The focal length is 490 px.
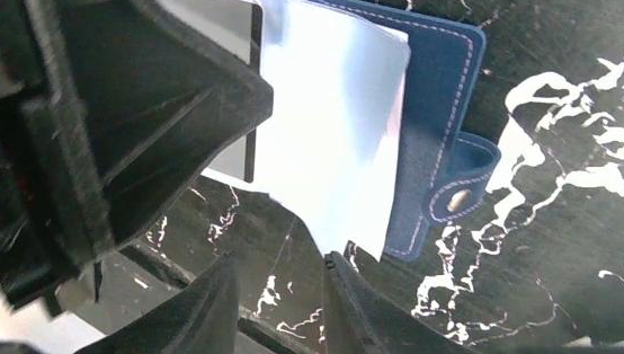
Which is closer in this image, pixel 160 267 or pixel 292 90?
pixel 292 90

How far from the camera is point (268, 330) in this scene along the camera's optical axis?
0.318m

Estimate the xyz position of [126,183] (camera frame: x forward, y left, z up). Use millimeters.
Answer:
(131, 51, -2)

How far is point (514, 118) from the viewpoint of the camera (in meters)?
0.180

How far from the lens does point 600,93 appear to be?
16.4cm

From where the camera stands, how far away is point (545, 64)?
167 mm

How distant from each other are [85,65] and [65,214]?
0.032 meters

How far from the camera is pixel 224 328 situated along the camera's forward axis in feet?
0.317

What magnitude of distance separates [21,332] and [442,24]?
54.6 centimetres

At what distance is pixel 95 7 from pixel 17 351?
83mm

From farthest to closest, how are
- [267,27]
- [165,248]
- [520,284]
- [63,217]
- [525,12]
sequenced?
1. [165,248]
2. [520,284]
3. [267,27]
4. [525,12]
5. [63,217]

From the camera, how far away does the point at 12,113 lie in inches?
3.21

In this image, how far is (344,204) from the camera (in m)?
0.219

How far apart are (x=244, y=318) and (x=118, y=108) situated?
0.768ft

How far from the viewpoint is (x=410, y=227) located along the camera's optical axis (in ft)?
0.714

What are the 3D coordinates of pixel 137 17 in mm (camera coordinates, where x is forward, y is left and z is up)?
(105, 38, 35)

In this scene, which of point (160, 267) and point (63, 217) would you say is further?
point (160, 267)

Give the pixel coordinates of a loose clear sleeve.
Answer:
(336, 113)
